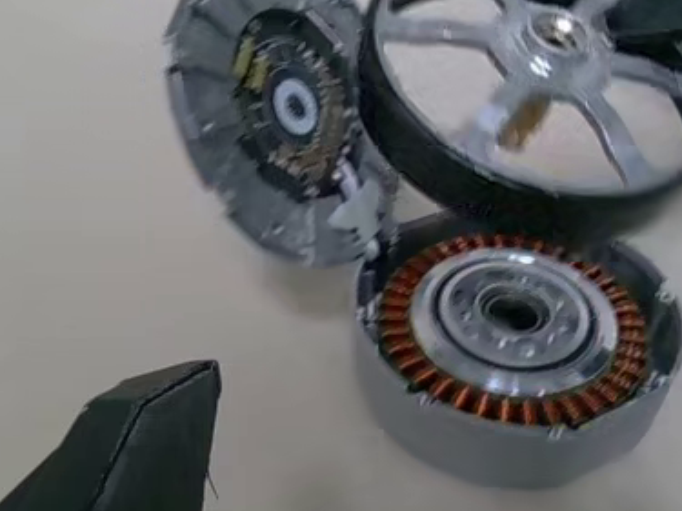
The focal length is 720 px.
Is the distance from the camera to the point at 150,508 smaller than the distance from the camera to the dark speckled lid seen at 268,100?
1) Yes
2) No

1

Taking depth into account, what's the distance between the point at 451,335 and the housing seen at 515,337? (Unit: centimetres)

1.6 centimetres.

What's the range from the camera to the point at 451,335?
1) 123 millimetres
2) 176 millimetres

2

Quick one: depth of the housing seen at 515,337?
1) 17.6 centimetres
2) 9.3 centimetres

1

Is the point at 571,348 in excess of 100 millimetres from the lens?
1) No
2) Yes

2

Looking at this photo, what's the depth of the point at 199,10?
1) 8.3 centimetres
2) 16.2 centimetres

2

